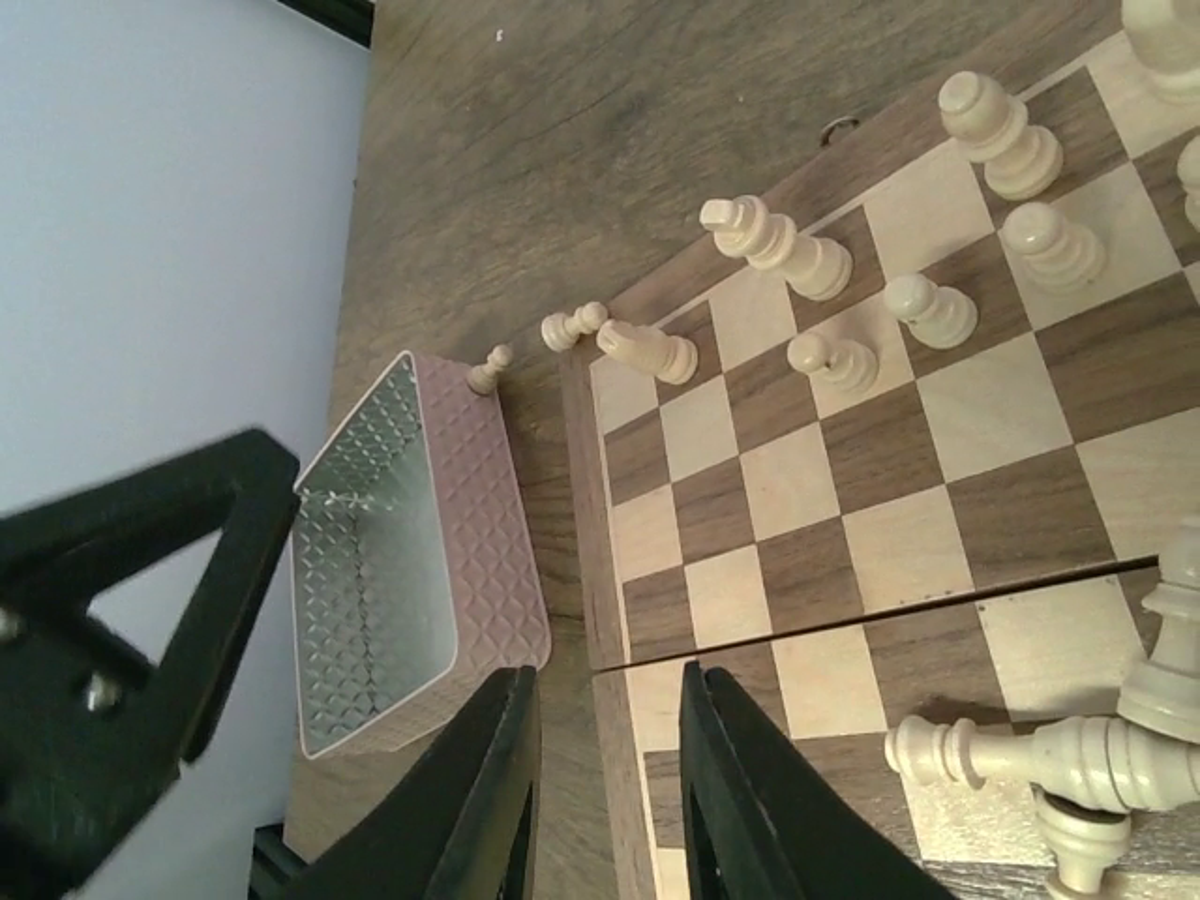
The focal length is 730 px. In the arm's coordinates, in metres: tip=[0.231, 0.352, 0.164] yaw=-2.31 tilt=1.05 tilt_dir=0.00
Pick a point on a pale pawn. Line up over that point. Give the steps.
Pale pawn: at (940, 317)
Going straight down, the gripper lands at: (1000, 684)
Offset right in the image ≈ 0.002 m
Offset up in the image ≈ 0.088 m
Image right, in the arm's axes = (cos(yaw), sin(yaw)) = (cos(-2.31), sin(-2.31)) = (-0.674, -0.739)
Image up, in the arm's axes = (-sin(yaw), cos(yaw)) = (0.739, -0.674)
Move = offset right · image right + offset up · image up = 0.002 · (-0.674, -0.739) + 0.088 · (0.739, -0.674) = (0.064, -0.061) m
Goal = tip + move = (0.231, 0.352) + (0.064, -0.061) = (0.295, 0.291) m
Distance to move = √(0.064² + (-0.061)²) = 0.088 m
Lined up to begin with (within 0.02 m)? 0.088 ≥ 0.02, so no
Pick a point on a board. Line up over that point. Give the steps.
Board: at (756, 505)
Going straight down, the gripper lands at: (1000, 684)
Offset right in the image ≈ -0.067 m
Offset up in the image ≈ 0.051 m
Image right, in the arm's axes = (cos(yaw), sin(yaw)) = (cos(-2.31), sin(-2.31)) = (-0.674, -0.739)
Image up, in the arm's axes = (-sin(yaw), cos(yaw)) = (0.739, -0.674)
Move = offset right · image right + offset up · image up = -0.067 · (-0.674, -0.739) + 0.051 · (0.739, -0.674) = (0.083, 0.015) m
Goal = tip + move = (0.231, 0.352) + (0.083, 0.015) = (0.314, 0.367) m
Distance to move = √(0.083² + 0.015²) = 0.084 m
Lined up to begin with (within 0.02 m)? 0.084 ≥ 0.02, so no
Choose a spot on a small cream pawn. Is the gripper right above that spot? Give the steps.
Small cream pawn: at (844, 364)
Going straight down, the gripper lands at: (1000, 684)
Offset right in the image ≈ -0.025 m
Offset up in the image ≈ 0.084 m
Image right, in the arm's axes = (cos(yaw), sin(yaw)) = (cos(-2.31), sin(-2.31)) = (-0.674, -0.739)
Image up, in the arm's axes = (-sin(yaw), cos(yaw)) = (0.739, -0.674)
Move = offset right · image right + offset up · image up = -0.025 · (-0.674, -0.739) + 0.084 · (0.739, -0.674) = (0.079, -0.038) m
Goal = tip + move = (0.231, 0.352) + (0.079, -0.038) = (0.310, 0.314) m
Distance to move = √(0.079² + (-0.038)²) = 0.088 m
Lined up (within 0.02 m)? 0.088 ≥ 0.02, so no
